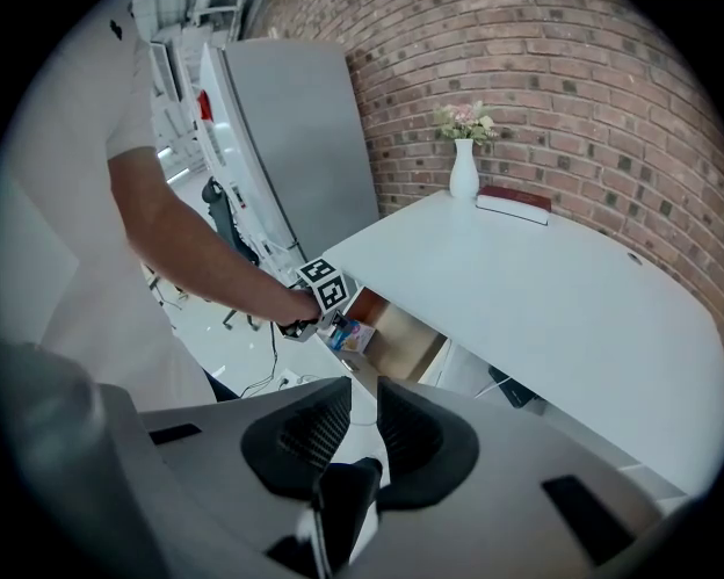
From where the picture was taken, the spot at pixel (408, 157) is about 28.2 in away.
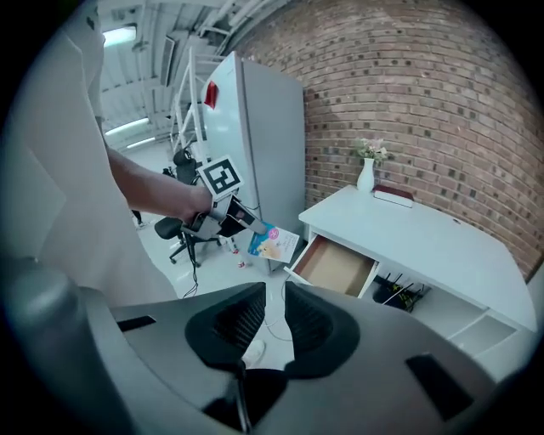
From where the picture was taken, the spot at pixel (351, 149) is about 31.1 in away.
